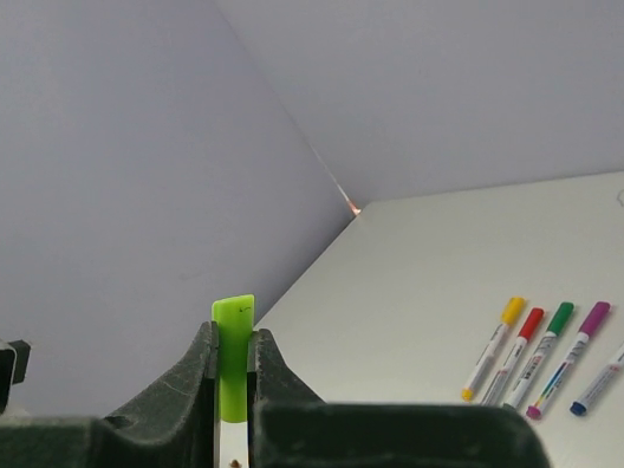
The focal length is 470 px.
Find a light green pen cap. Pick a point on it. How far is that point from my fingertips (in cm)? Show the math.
Where the fingertips would meet: at (251, 332), depth ~ 14.9 cm
Light green pen cap: at (234, 369), depth ~ 13.8 cm
Ahead = object depth - fingertip depth = 13.8 - 14.9 = -1.1 cm
Right of the fingertips ~ -0.5 cm
Down from the fingertips ~ 1.0 cm
Total distance = sqrt(ahead**2 + right**2 + down**2) = sqrt((-1.1)**2 + (-0.5)**2 + 1.0**2) = 1.6 cm
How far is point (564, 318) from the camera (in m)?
0.460
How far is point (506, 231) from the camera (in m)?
0.634
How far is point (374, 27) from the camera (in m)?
0.676
